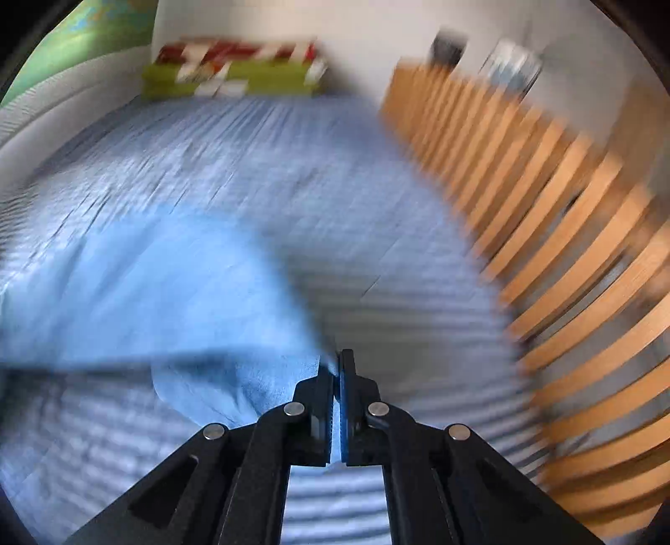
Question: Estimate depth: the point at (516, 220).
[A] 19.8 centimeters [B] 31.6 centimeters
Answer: [B] 31.6 centimeters

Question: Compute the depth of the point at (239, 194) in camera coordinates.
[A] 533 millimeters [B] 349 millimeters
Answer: [B] 349 millimeters

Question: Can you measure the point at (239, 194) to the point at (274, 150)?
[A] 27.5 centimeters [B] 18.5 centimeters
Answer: [B] 18.5 centimeters

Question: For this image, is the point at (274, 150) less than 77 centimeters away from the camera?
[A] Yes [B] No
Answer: [A] Yes

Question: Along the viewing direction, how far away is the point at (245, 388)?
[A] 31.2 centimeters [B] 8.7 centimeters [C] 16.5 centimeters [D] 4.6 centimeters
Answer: [C] 16.5 centimeters

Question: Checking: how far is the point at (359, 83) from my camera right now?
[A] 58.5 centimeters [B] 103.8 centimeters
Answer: [B] 103.8 centimeters

